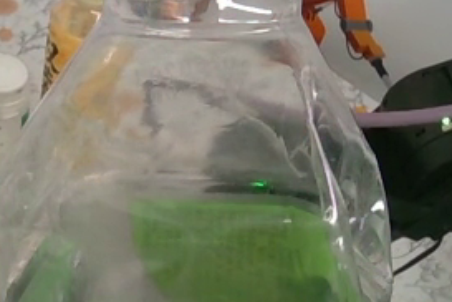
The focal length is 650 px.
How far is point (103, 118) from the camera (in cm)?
8.8
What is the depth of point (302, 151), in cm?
8.6
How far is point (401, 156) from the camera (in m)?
0.353
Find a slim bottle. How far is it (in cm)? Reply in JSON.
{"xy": [194, 281], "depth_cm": 8.1}
